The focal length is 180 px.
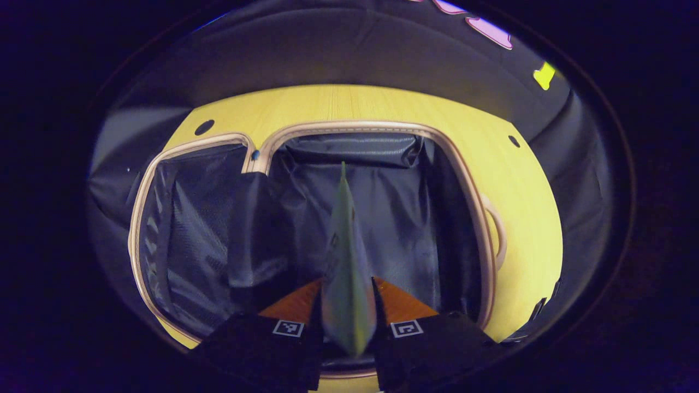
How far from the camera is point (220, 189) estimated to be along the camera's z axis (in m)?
0.163

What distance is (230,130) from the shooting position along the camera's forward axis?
27.5cm

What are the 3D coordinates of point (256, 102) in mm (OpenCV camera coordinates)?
(-216, -257, 309)

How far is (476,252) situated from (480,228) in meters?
0.028

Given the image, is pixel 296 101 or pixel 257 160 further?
pixel 296 101

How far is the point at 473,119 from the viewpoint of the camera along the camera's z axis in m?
0.358

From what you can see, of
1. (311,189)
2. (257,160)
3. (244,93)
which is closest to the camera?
(257,160)

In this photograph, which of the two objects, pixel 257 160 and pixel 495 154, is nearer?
pixel 257 160

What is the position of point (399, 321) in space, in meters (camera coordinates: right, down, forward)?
(0.026, 0.071, 0.066)

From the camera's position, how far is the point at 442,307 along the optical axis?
154 mm

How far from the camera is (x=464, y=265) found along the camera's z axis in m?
0.143

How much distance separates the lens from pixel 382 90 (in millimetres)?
350

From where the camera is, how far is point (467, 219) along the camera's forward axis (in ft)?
0.498

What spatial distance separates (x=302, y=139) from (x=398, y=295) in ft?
0.671

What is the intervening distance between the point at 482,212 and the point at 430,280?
0.365 ft

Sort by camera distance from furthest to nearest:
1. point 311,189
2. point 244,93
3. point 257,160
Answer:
point 244,93, point 311,189, point 257,160

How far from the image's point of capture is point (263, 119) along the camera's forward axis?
0.946 feet

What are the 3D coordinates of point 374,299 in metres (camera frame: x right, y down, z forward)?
(0.016, 0.074, 0.095)

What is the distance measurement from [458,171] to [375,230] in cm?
12.7

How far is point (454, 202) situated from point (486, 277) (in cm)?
10.1

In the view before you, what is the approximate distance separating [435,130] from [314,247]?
0.225 m

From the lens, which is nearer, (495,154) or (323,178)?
(323,178)

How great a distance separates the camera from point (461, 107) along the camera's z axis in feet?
1.223
